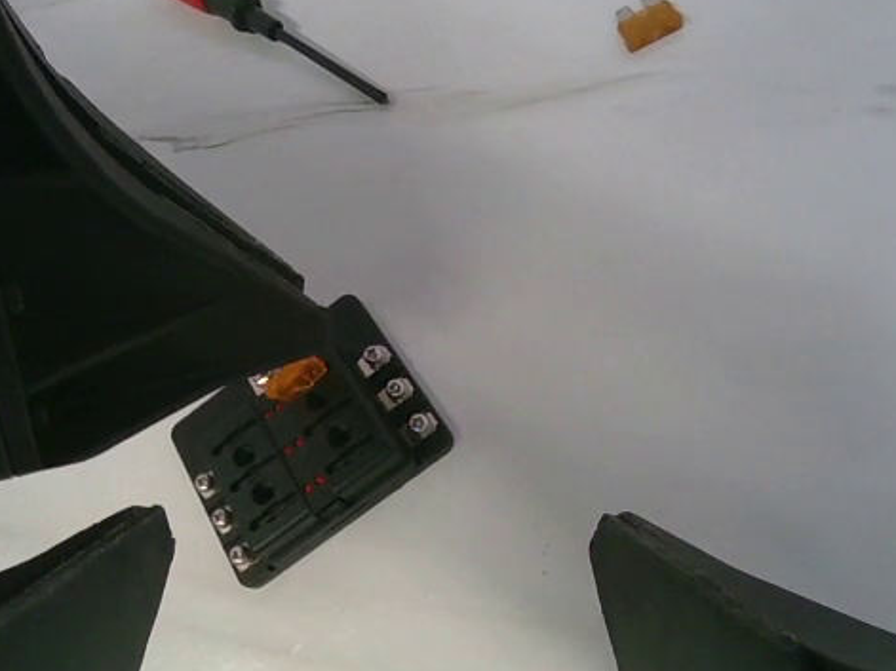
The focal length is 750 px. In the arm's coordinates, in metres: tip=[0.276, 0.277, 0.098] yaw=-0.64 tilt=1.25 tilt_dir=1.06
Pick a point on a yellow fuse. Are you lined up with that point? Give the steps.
Yellow fuse: at (642, 27)
Going straight down, the gripper lands at: (475, 587)
Gap right in the picture: about 0.069 m
Gap up in the picture: about 0.185 m
Picture right, in the arm's axes = (cos(yaw), sin(yaw)) = (cos(-0.64), sin(-0.64)) = (0.802, -0.597)
Picture up, in the arm's axes = (-sin(yaw), cos(yaw)) = (0.597, 0.802)
Move = gap right * picture right + gap up * picture up = 0.069 * (0.802, -0.597) + 0.185 * (0.597, 0.802) = (0.166, 0.107) m
New position = tip + move = (0.276, 0.277) + (0.166, 0.107) = (0.442, 0.384) m
Length of the move = sqrt(0.166^2 + 0.107^2) = 0.197 m
Lined up (within 0.02 m)? 0.197 >= 0.02, so no
